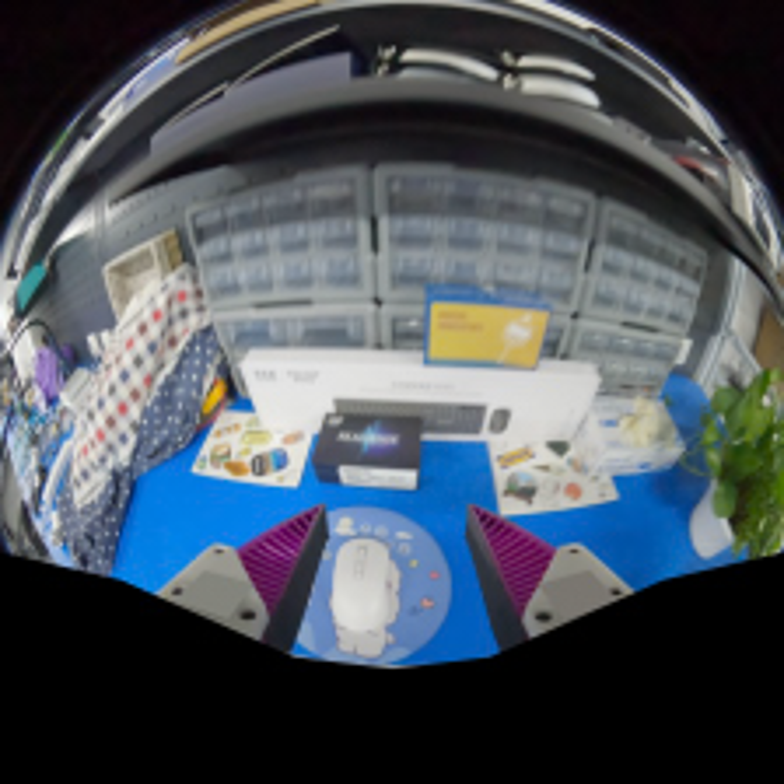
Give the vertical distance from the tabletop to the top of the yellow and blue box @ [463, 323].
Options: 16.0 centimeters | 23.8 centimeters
23.8 centimeters
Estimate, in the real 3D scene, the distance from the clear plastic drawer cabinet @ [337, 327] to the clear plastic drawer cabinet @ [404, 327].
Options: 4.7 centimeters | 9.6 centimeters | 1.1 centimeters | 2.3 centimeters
9.6 centimeters
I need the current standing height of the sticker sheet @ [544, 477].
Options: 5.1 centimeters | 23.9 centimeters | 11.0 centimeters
5.1 centimeters
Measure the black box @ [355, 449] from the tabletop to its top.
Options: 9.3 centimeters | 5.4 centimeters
5.4 centimeters
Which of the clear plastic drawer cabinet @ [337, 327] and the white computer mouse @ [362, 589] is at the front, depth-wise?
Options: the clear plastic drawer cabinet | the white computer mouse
the white computer mouse
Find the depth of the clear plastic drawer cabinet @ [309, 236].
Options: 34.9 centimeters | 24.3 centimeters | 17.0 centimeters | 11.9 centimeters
34.9 centimeters
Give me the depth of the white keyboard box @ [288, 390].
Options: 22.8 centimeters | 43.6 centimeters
43.6 centimeters
